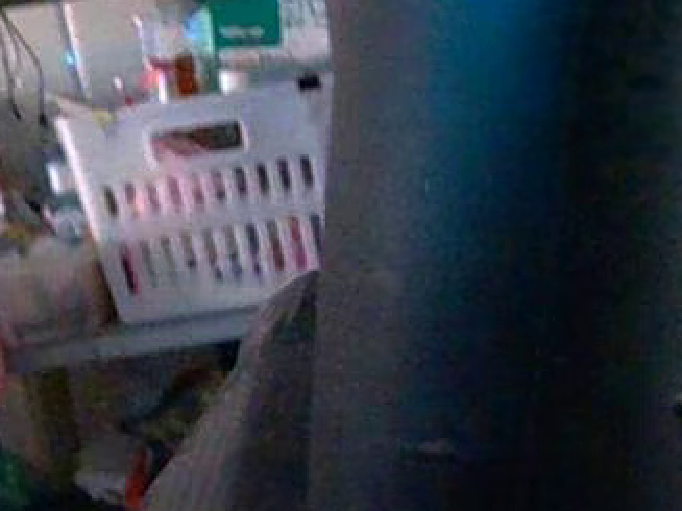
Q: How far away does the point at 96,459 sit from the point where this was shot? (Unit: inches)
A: 35.8in.
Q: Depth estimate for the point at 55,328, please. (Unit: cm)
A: 80.7cm.
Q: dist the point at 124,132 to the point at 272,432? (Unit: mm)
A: 732mm.
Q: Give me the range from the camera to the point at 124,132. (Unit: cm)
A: 76.0cm.
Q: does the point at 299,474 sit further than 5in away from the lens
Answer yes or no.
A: No.
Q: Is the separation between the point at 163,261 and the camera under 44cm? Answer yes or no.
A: No.
